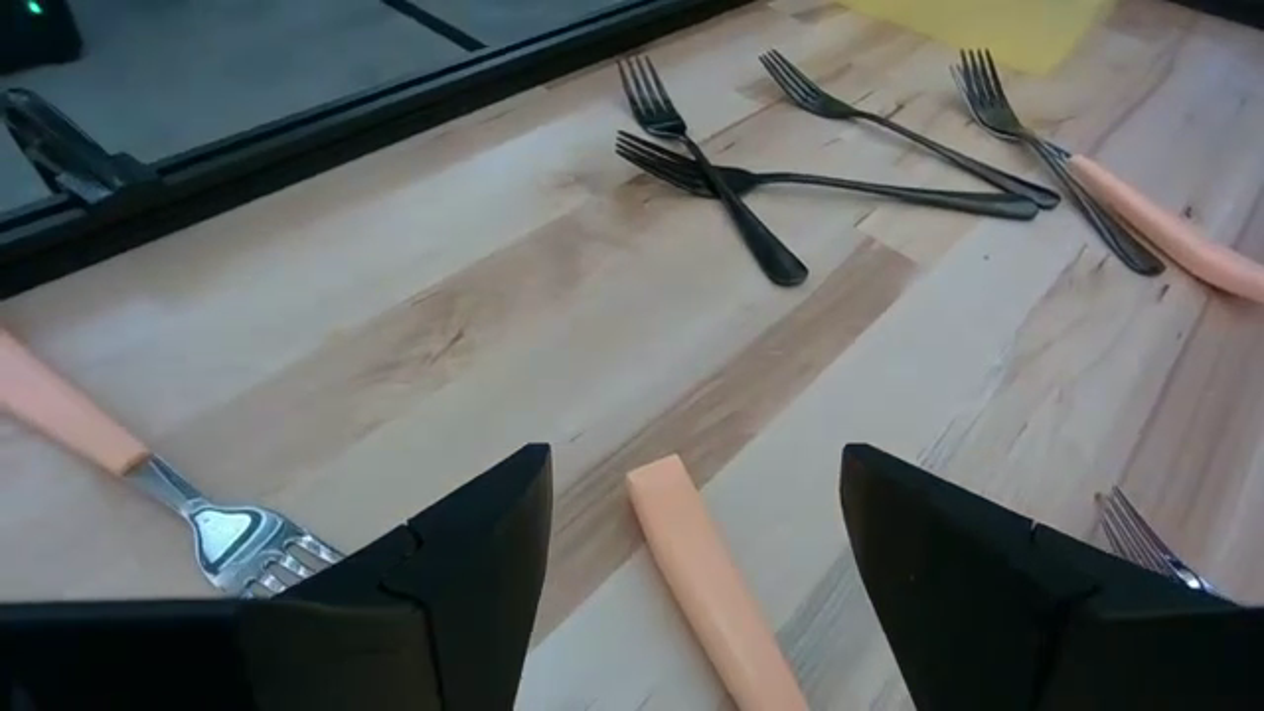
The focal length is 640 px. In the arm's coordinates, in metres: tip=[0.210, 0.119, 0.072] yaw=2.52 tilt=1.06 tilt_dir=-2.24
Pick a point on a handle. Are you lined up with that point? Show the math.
Handle: at (42, 397)
Going straight down, the gripper lands at: (650, 634)
Error right in the image ~ -0.190 m
Error up in the image ~ 0.062 m
Image right, in the arm's axes = (cos(yaw), sin(yaw)) = (cos(2.52), sin(2.52)) = (-0.813, 0.582)
Image up, in the arm's axes = (-sin(yaw), cos(yaw)) = (-0.582, -0.813)
Move = error right * image right + error up * image up = -0.190 * (-0.813, 0.582) + 0.062 * (-0.582, -0.813) = (0.118, -0.161) m
Target = tip + move = (0.210, 0.119) + (0.118, -0.161) = (0.328, -0.042) m
Distance to move = sqrt(0.118**2 + (-0.161)**2) = 0.200 m
Lined up (within 0.02 m)? 0.200 >= 0.02, so no
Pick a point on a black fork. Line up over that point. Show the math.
Black fork: at (656, 115)
Going straight down, the gripper lands at: (650, 634)
Error right in the image ~ 0.003 m
Error up in the image ~ 0.263 m
Image right, in the arm's axes = (cos(yaw), sin(yaw)) = (cos(2.52), sin(2.52)) = (-0.813, 0.582)
Image up, in the arm's axes = (-sin(yaw), cos(yaw)) = (-0.582, -0.813)
Move = error right * image right + error up * image up = 0.003 * (-0.813, 0.582) + 0.263 * (-0.582, -0.813) = (-0.156, -0.212) m
Target = tip + move = (0.210, 0.119) + (-0.156, -0.212) = (0.054, -0.093) m
Distance to move = sqrt((-0.156)**2 + (-0.212)**2) = 0.263 m
Lined up before moving (within 0.02 m)? 0.263 >= 0.02, so no
